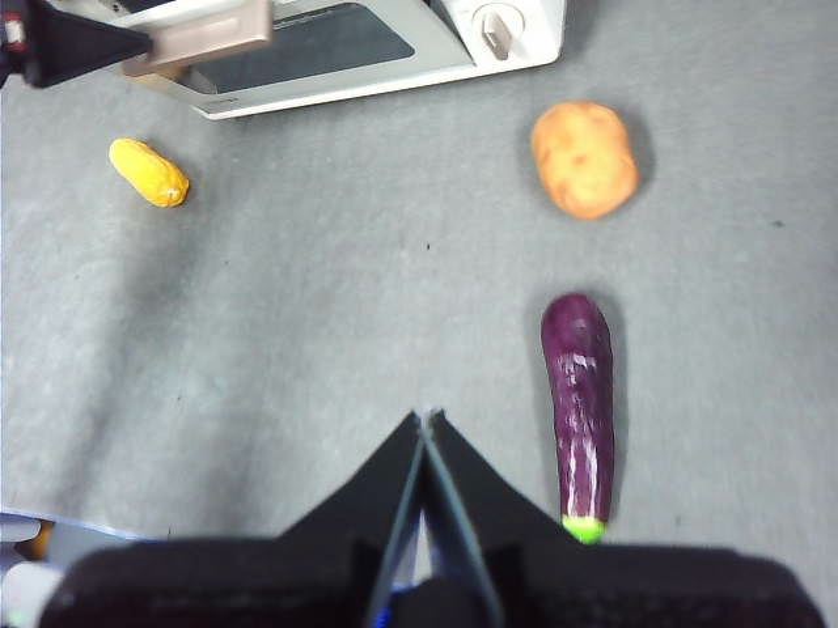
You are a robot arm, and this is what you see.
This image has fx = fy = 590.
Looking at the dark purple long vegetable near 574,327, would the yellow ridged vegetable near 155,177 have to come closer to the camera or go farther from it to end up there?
closer
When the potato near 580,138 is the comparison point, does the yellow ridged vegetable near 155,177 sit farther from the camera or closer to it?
farther
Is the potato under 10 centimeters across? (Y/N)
Y
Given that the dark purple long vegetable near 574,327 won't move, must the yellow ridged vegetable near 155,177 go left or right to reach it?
right
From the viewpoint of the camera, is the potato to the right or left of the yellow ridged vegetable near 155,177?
right
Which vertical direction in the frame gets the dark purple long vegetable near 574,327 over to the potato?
up
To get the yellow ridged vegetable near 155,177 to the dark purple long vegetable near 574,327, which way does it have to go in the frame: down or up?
down
